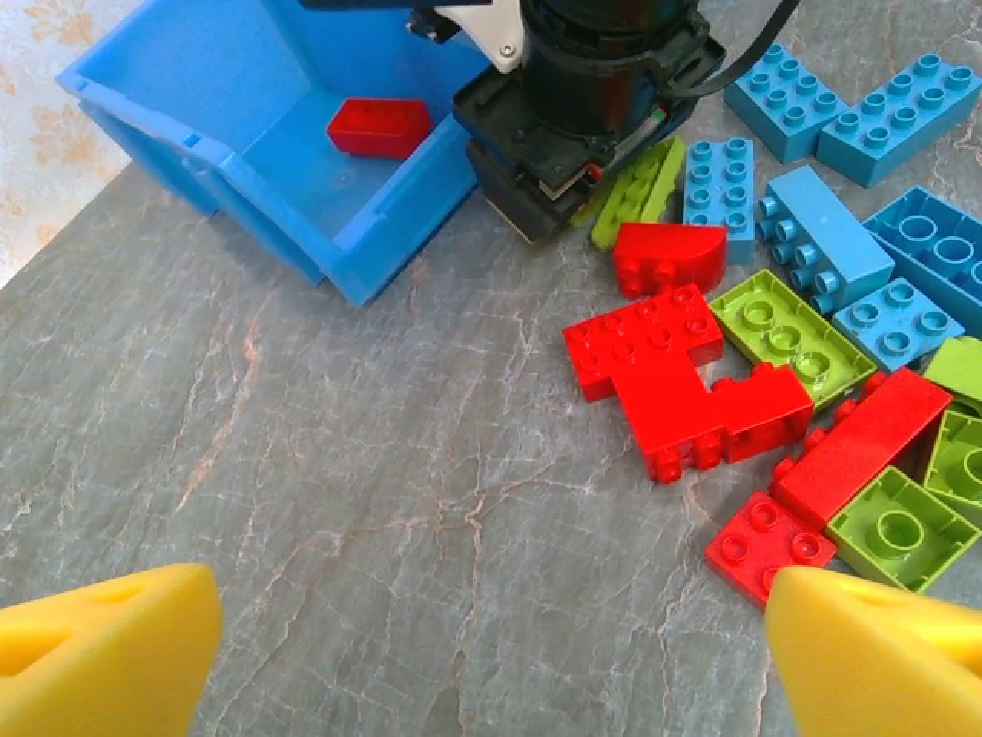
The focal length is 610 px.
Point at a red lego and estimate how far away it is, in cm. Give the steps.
Pixel: (660, 257)
Edges: (614, 261), (724, 261)
Size in pixels = 724 − 614 = 110 px
Real size ≈ 4.9 cm
Depth = focal length × real size ÷ size in pixels = 610 × 4.9 ÷ 110 = 27.2 cm
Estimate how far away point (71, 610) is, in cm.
7.4
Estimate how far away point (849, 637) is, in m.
0.07
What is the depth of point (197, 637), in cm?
8.8
